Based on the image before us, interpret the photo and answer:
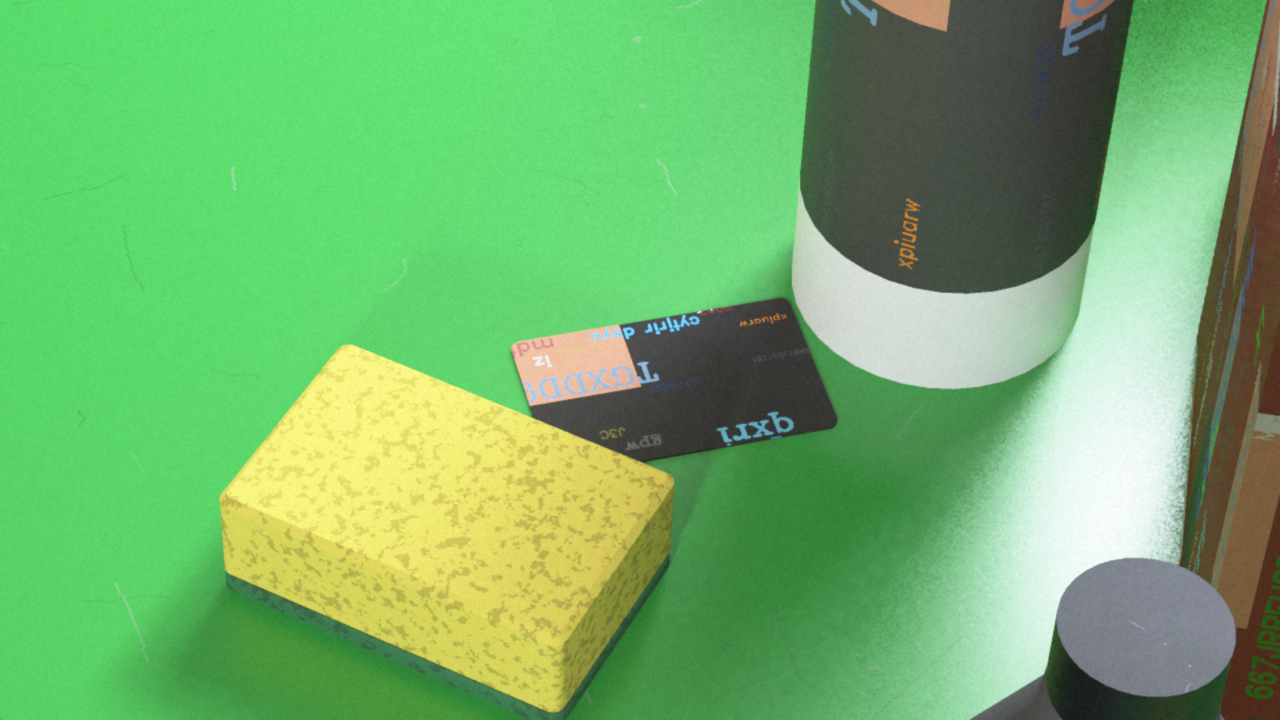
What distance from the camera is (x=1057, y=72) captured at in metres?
0.985

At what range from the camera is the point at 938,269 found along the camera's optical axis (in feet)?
3.393

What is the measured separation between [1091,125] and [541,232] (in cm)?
18.5

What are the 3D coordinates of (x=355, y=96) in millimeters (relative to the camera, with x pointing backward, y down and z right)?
(-1148, -83, -90)

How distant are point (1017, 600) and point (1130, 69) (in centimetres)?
22.9

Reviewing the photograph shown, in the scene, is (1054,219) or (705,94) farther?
(705,94)

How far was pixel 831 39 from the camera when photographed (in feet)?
3.299

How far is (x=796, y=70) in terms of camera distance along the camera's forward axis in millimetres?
1164

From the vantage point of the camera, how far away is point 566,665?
962 millimetres

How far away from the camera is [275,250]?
3.609 ft

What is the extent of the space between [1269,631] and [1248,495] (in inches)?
1.93

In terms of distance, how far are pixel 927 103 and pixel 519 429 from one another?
0.470 feet

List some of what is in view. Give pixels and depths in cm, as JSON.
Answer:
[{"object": "sponge", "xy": [448, 533], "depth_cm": 97.5}]

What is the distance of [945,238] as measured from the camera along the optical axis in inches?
40.35

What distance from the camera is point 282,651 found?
39.13 inches

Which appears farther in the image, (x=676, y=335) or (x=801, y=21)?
(x=801, y=21)

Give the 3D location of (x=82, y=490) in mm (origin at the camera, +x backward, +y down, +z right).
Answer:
(-1032, 37, -158)

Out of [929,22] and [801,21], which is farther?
[801,21]
